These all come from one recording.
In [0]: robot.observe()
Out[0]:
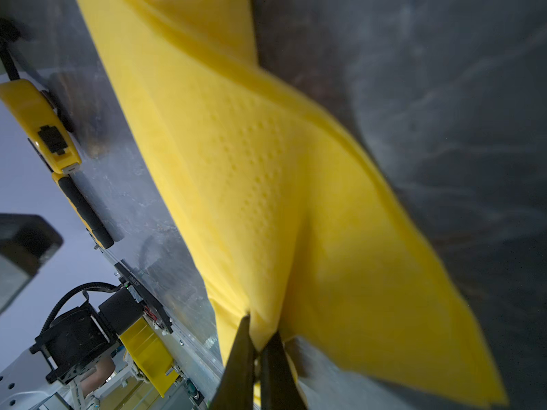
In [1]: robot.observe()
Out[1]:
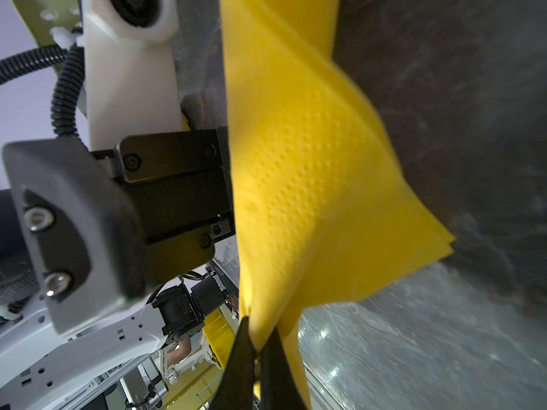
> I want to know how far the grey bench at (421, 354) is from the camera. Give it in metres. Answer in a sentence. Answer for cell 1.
The estimated depth of the grey bench at (421, 354) from the camera is 0.108 meters.
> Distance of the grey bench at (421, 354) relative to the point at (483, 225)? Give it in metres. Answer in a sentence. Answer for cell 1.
The distance separating the point at (483, 225) and the grey bench at (421, 354) is roughly 0.071 meters.
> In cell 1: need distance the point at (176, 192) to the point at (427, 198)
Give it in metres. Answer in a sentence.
The point at (427, 198) lies at a distance from the point at (176, 192) of about 0.108 meters.
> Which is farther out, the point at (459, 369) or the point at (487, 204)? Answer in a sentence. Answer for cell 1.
Measured from the camera, the farther of the point at (459, 369) and the point at (487, 204) is the point at (459, 369).
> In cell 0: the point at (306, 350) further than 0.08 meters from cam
yes
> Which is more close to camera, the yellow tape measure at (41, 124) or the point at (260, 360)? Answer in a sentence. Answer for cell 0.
Between the point at (260, 360) and the yellow tape measure at (41, 124), the nearer to the camera turns out to be the point at (260, 360).
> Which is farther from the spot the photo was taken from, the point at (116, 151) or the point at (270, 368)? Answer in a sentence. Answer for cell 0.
Checking the point at (116, 151) against the point at (270, 368), the farther from the camera turns out to be the point at (116, 151).
